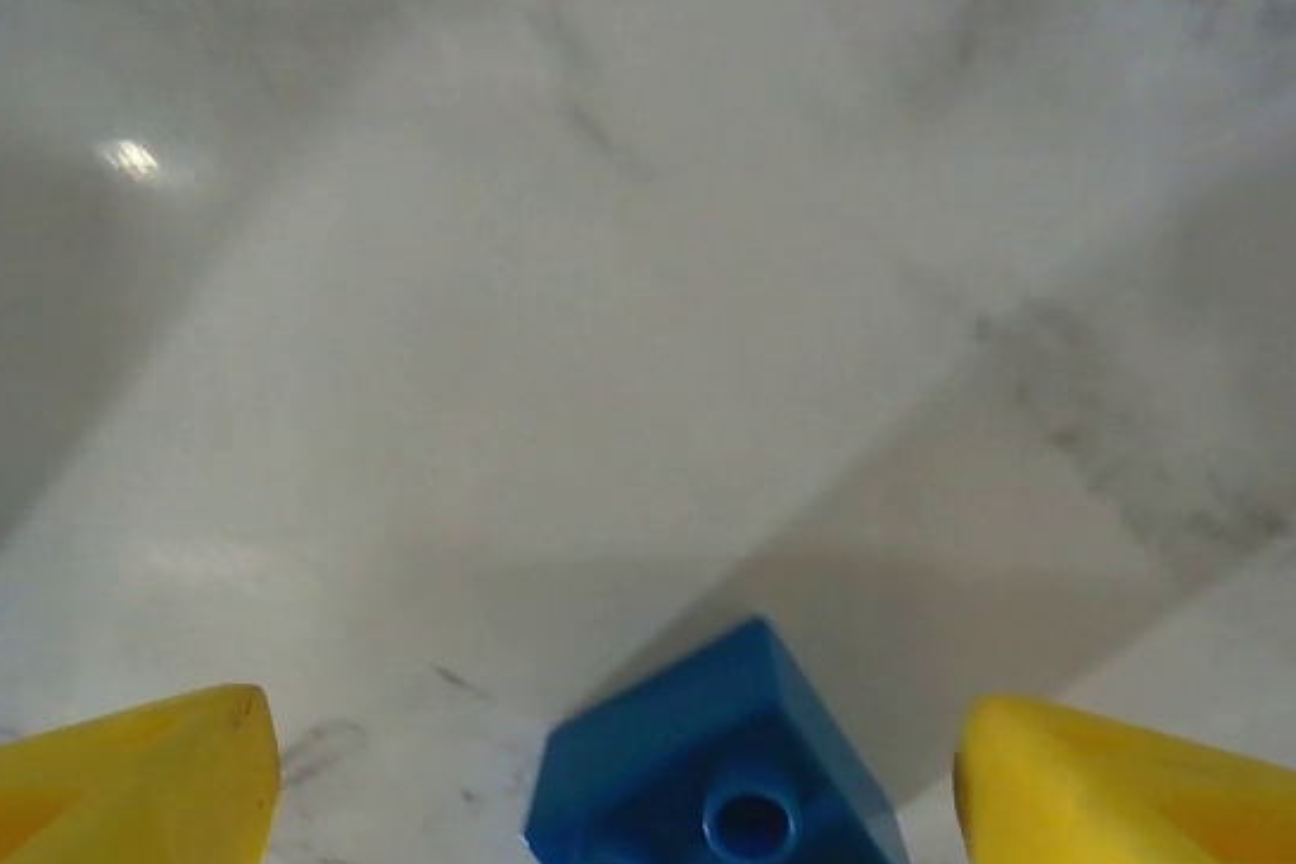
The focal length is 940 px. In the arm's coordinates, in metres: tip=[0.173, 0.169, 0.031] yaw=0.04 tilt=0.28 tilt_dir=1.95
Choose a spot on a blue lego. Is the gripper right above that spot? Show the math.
Blue lego: at (727, 815)
Spot straight below the gripper: (629, 680)
Gap right in the picture ≈ 0.011 m
Gap up in the picture ≈ -0.007 m
Picture right, in the arm's axes = (cos(yaw), sin(yaw)) = (cos(0.04), sin(0.04)) = (0.999, 0.040)
Picture up, in the arm's axes = (-sin(yaw), cos(yaw)) = (-0.040, 0.999)
Move = gap right × picture right + gap up × picture up = 0.011 × (0.999, 0.040) + (-0.007) × (-0.040, 0.999) = (0.011, -0.007) m
Goal = tip + move = (0.173, 0.169) + (0.011, -0.007) = (0.184, 0.162) m
Distance to move = √(0.011² + (-0.007)²) = 0.013 m
Lined up (within 0.02 m)? 0.013 < 0.02, so yes
